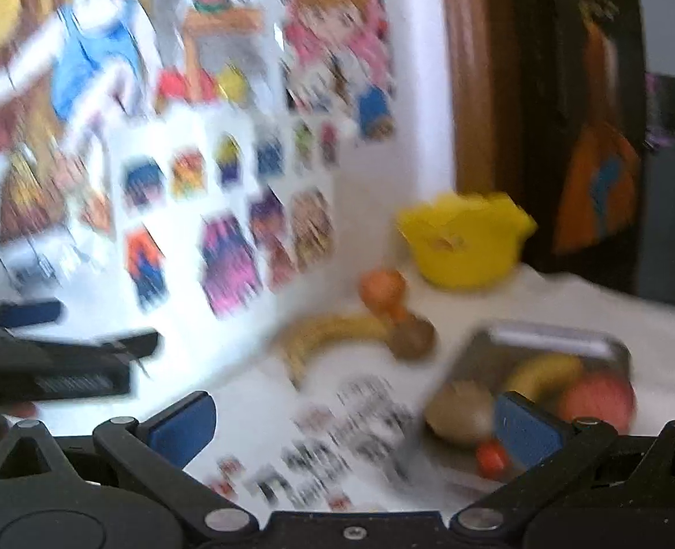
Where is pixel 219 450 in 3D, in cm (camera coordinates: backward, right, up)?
(-37.8, -11.3, -16.6)

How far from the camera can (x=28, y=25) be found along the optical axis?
249 mm

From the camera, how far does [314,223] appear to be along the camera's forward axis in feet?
1.889

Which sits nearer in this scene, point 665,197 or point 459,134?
point 459,134

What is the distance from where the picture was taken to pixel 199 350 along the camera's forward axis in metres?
0.451

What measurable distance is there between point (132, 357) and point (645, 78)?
1.690m

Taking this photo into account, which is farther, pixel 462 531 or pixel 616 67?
pixel 616 67

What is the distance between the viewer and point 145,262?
396 millimetres

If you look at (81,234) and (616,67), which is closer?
(81,234)

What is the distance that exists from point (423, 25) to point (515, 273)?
1.543 ft

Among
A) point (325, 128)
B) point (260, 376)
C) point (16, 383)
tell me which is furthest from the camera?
point (325, 128)

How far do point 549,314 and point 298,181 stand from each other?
0.393m

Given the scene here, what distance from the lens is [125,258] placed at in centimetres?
37.9

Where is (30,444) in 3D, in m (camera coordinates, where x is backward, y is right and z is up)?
(-0.069, -0.065, -0.035)

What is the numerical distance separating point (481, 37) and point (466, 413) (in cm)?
60.4

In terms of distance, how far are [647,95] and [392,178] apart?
3.958 feet

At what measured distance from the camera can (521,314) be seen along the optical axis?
0.573 m

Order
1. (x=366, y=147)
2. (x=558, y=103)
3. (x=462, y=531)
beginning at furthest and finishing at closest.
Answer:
(x=558, y=103), (x=366, y=147), (x=462, y=531)

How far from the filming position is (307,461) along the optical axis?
361 mm

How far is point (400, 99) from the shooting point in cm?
69.7

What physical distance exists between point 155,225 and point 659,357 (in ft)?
1.975

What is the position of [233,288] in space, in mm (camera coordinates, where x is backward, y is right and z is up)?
(-484, -118, -16)

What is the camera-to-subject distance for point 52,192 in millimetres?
310
